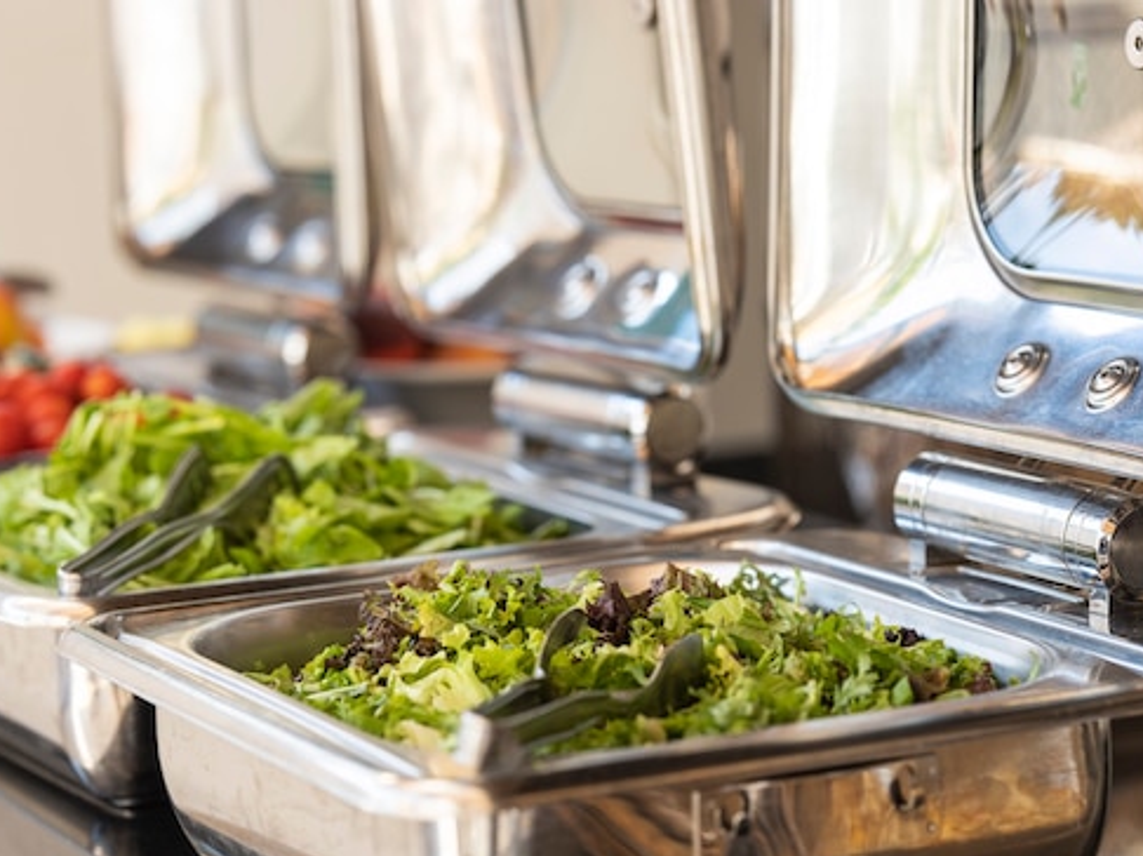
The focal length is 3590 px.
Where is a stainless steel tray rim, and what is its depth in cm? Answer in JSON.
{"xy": [692, 756], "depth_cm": 137.9}
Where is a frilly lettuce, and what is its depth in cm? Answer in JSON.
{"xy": [619, 647], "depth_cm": 156.1}
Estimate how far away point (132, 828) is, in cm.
176.6
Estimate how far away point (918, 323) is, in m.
1.734
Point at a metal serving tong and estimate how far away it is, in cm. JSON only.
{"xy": [572, 711], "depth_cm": 143.0}
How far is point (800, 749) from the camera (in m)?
1.396
